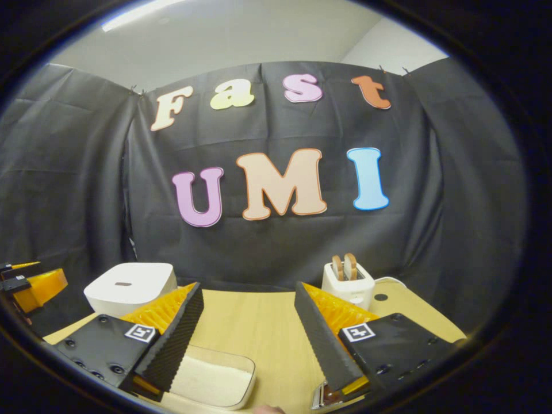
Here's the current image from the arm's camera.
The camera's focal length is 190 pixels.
Which is closer: the small white toaster seen at (348, 284), the surface at (213, 98)? Reply in plain English.
Answer: The closer one is the small white toaster seen at (348, 284).
Distance from camera to the surface at (313, 131): does it exceed 40 cm?
Answer: yep
Of the surface at (316, 303) and the surface at (333, 123), which one is farther from the camera? Reply in plain English.
Answer: Probably the surface at (333, 123).
